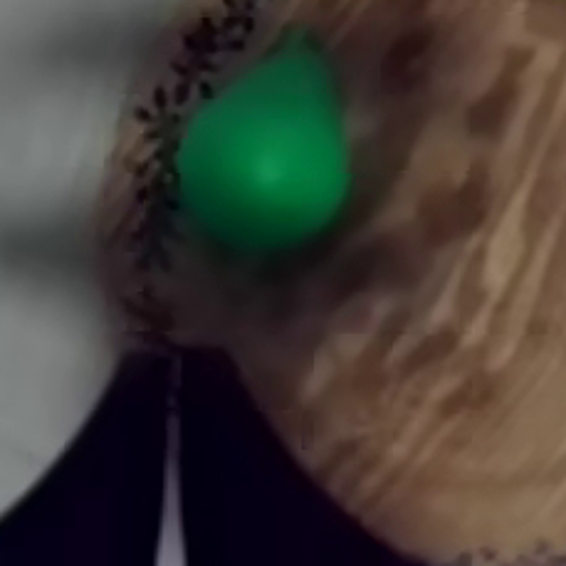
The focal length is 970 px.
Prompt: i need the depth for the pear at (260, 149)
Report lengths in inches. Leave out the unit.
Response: 13

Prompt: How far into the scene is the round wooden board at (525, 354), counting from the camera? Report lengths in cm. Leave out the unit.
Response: 37

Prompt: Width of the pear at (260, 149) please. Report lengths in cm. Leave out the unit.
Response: 7

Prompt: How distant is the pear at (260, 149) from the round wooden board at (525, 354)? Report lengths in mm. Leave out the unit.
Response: 140

